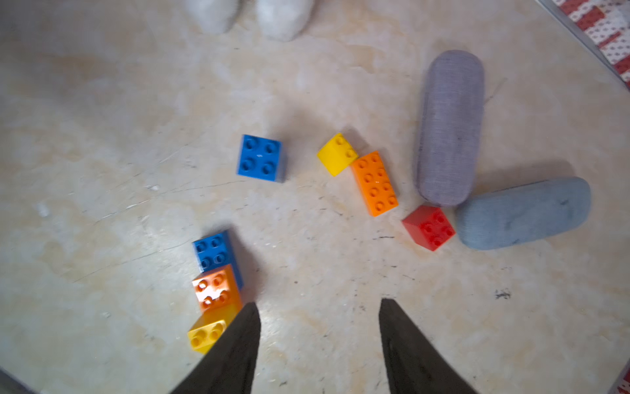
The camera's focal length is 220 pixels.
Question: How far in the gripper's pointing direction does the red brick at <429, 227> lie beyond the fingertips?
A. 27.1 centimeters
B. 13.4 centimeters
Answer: B.

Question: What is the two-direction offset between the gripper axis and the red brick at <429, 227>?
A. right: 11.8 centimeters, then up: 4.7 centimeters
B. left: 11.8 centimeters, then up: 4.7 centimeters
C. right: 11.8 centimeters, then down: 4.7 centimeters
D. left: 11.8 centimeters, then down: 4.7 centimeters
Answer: C.

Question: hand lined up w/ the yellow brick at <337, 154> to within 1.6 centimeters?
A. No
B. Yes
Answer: A.

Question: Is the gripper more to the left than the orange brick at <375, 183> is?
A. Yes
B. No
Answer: A.

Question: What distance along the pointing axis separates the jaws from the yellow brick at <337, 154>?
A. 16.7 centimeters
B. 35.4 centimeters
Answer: A.

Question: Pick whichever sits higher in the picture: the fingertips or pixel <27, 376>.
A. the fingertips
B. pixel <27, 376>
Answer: A.

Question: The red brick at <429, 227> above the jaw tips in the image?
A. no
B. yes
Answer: B.

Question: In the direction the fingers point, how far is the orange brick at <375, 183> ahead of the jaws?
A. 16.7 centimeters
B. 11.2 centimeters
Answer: A.

